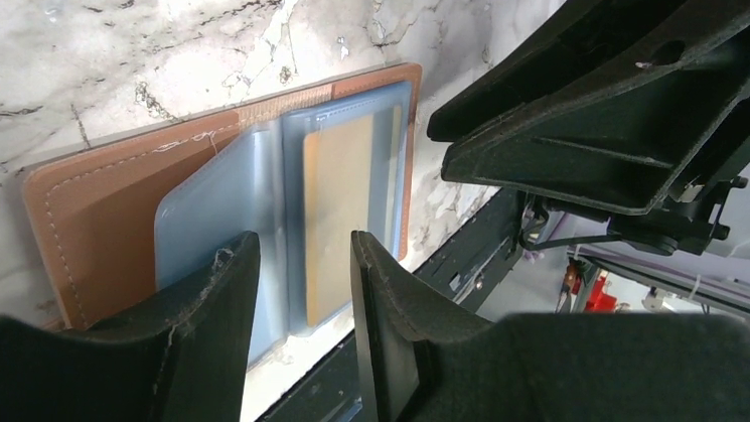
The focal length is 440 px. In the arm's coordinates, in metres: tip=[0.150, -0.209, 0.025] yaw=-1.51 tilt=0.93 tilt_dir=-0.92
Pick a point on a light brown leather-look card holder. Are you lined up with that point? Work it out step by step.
Light brown leather-look card holder: pixel (93, 194)
Spot straight below the gripper: (278, 227)
Offset right in the picture ~ -0.058 m
Offset up in the picture ~ 0.034 m
Picture right, in the arm's axes = (cos(yaw), sin(yaw)) = (cos(-1.51), sin(-1.51)) = (0.061, -0.998)
Picture up, in the arm's axes = (-sin(yaw), cos(yaw)) = (0.998, 0.061)
Move = offset right * picture right + offset up * picture up = -0.058 * (0.061, -0.998) + 0.034 * (0.998, 0.061) = (0.030, 0.060) m
Target = tip + move = (0.150, -0.209) + (0.030, 0.060) = (0.180, -0.149) m
Length of the move = sqrt(0.030**2 + 0.060**2) = 0.067 m
Lined up (within 0.02 m)? 0.067 >= 0.02, so no
